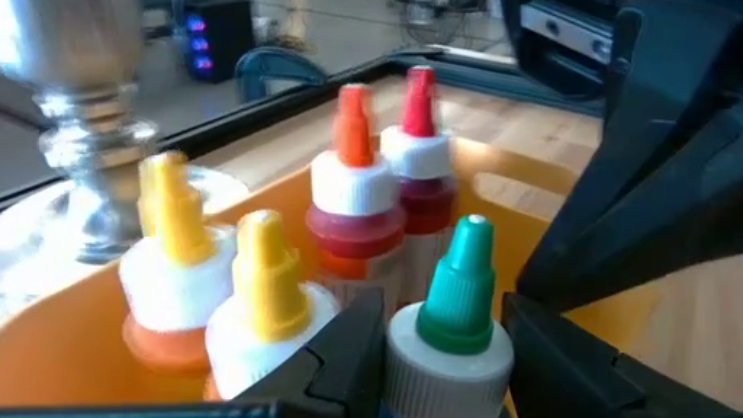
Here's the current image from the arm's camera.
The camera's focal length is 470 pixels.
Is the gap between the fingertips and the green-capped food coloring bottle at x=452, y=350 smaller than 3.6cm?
yep
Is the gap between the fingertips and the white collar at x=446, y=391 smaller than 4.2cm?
yep
